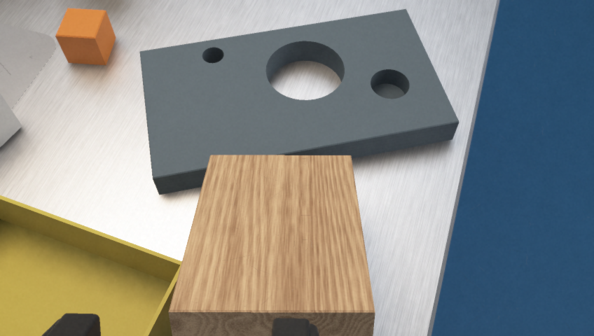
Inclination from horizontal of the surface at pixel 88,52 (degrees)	90
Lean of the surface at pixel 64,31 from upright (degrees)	89
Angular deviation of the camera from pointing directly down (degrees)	33
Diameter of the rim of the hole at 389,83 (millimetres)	21
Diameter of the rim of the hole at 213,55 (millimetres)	12
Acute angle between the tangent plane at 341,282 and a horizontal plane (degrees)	26
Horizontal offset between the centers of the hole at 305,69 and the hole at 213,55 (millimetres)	52
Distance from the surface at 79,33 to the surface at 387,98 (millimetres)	174
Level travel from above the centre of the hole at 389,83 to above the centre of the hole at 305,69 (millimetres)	46
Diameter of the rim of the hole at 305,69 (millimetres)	43
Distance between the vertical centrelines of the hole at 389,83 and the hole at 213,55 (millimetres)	98
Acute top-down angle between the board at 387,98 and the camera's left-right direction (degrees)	13
